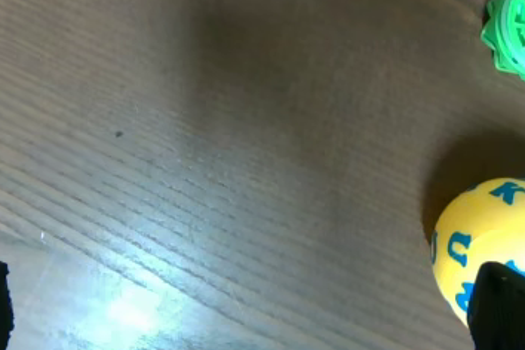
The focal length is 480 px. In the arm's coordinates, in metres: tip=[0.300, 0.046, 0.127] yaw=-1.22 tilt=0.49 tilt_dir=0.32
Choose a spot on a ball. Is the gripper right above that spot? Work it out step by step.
Ball: at (512, 223)
Going straight down, the gripper lands at: (225, 198)
Offset right in the image ≈ 0.107 m
Offset up in the image ≈ -0.001 m
Image right, in the arm's axes = (cos(yaw), sin(yaw)) = (cos(-1.22), sin(-1.22)) = (0.344, -0.939)
Image up, in the arm's axes = (-sin(yaw), cos(yaw)) = (0.939, 0.344)
Move = offset right * image right + offset up * image up = 0.107 * (0.344, -0.939) + (-0.001) * (0.939, 0.344) = (0.036, -0.101) m
Goal = tip + move = (0.300, 0.046) + (0.036, -0.101) = (0.336, -0.055) m
Length of the move = sqrt(0.036^2 + (-0.101)^2) = 0.107 m
Lined up (within 0.02 m)? 0.107 >= 0.02, so no
